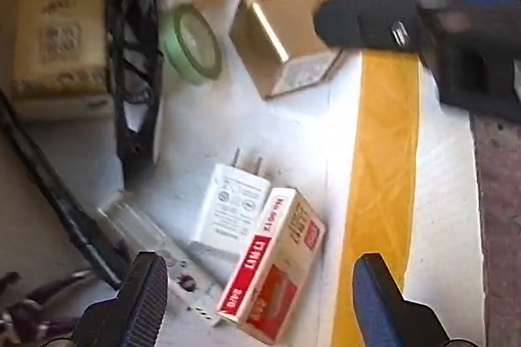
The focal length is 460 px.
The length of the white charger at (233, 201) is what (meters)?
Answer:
roughly 0.046 meters
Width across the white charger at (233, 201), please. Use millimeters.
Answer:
roughly 27 millimeters
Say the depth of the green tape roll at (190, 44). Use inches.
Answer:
roughly 9.9 inches
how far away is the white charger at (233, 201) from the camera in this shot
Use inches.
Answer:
roughly 8.7 inches
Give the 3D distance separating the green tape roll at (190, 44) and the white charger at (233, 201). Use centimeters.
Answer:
roughly 9.3 centimeters
